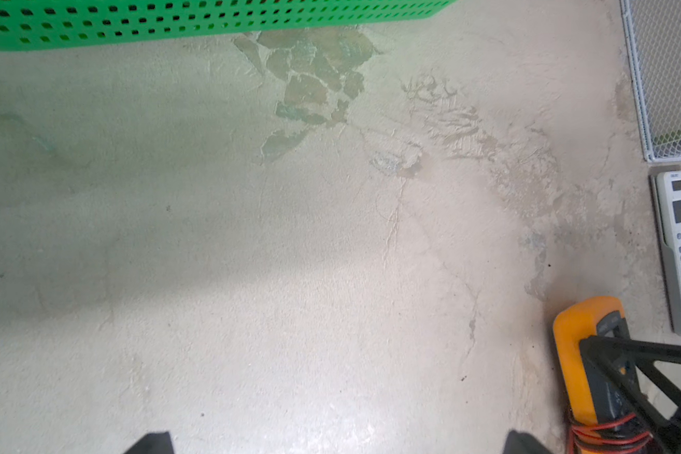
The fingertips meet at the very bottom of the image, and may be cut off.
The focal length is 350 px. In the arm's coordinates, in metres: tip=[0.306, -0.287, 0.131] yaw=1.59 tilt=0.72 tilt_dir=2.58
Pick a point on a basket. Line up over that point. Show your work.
Basket: at (4, 19)
Where the gripper would land: (256, 374)
Error right in the image: about -0.105 m
Error up in the image: about 0.137 m
Image right, in the arm's axes = (cos(yaw), sin(yaw)) = (cos(1.59), sin(1.59)) = (-0.019, 1.000)
Image up, in the arm's axes = (-sin(yaw), cos(yaw)) = (-1.000, -0.019)
Move = error right * image right + error up * image up = -0.105 * (-0.019, 1.000) + 0.137 * (-1.000, -0.019) = (-0.135, -0.108) m
Goal = tip + move = (0.306, -0.287) + (-0.135, -0.108) = (0.171, -0.395) m
Length of the move = sqrt((-0.135)^2 + (-0.108)^2) = 0.173 m
Lined up to begin with (within 0.02 m)? 0.173 >= 0.02, so no
